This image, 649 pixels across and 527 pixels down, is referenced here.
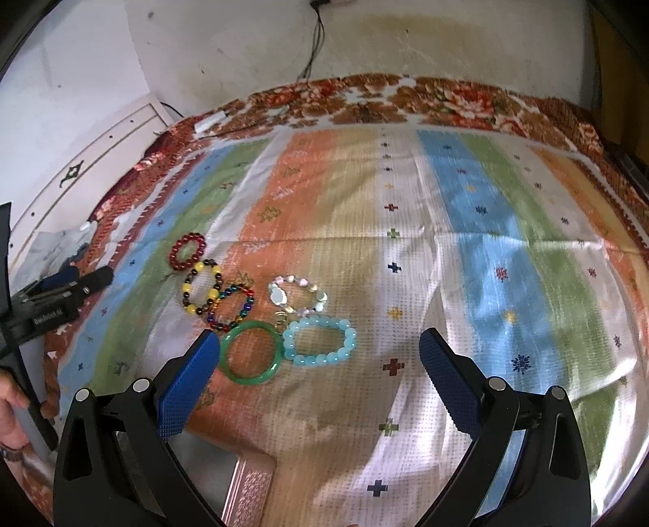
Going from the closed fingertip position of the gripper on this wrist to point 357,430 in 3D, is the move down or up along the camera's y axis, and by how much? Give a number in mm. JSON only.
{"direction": "down", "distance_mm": 99}

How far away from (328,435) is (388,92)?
0.918 m

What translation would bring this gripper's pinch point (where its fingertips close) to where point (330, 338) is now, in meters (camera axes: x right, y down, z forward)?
(0.006, 0.036, 0.113)

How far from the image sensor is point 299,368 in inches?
8.89

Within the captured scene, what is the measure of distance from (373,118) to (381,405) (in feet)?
2.279

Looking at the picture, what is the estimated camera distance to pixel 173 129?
84.9 centimetres

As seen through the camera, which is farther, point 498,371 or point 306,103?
point 306,103

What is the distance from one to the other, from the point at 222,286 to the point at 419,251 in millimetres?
254

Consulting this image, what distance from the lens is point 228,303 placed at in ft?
0.954

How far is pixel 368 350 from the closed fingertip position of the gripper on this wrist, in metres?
0.118

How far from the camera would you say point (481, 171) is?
0.384 m

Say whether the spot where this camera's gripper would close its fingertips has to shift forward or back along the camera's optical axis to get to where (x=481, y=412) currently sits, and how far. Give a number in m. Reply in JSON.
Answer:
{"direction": "back", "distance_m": 0.073}

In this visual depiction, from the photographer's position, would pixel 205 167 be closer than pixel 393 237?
No

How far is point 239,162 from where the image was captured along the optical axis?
0.551 m

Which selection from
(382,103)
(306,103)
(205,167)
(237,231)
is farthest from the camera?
(306,103)

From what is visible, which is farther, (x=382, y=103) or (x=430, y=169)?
(x=382, y=103)

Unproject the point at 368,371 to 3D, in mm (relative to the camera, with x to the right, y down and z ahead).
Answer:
(42, 98, 214)

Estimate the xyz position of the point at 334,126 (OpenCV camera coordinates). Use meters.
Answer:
(0.031, -0.379, 0.605)

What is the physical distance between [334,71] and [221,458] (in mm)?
1086

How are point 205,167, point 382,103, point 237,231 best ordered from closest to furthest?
1. point 237,231
2. point 205,167
3. point 382,103

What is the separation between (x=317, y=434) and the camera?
7.00 inches

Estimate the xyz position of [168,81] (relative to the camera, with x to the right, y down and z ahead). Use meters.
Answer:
(-0.763, -0.909, 0.794)

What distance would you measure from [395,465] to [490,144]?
658mm

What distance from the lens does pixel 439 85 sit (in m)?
0.626

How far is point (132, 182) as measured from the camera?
2.175 ft

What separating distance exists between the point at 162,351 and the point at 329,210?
30.7 centimetres

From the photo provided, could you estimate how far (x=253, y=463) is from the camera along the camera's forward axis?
129 millimetres
